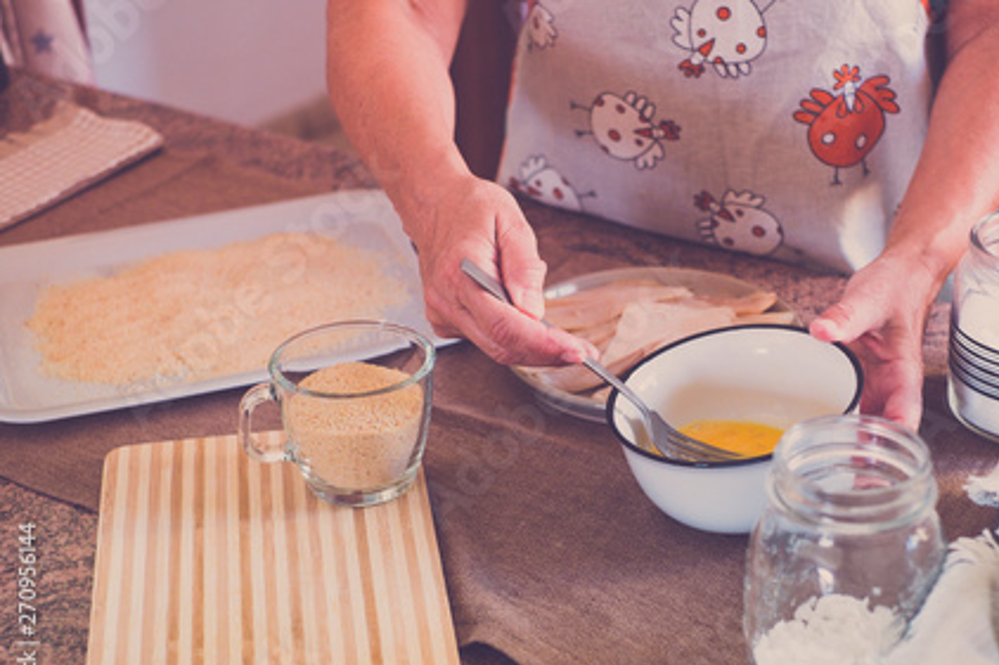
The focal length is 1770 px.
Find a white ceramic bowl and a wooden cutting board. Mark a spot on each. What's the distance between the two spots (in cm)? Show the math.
White ceramic bowl: pixel (730, 394), depth: about 96.2 cm
Wooden cutting board: pixel (259, 611), depth: about 87.6 cm
Gap in the image plane: about 26.2 cm
Depth gap = 96.2 - 87.6 = 8.6 cm
Straight-line distance = sqrt(gap in the image plane^2 + depth gap^2) = sqrt(26.2^2 + 8.6^2) = 27.6 cm
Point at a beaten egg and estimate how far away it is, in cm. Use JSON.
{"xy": [735, 436], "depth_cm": 93.3}
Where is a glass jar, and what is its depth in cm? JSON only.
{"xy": [836, 564], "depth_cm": 76.3}
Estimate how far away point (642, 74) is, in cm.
114.7
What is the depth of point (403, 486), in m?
0.949
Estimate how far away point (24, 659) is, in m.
0.870
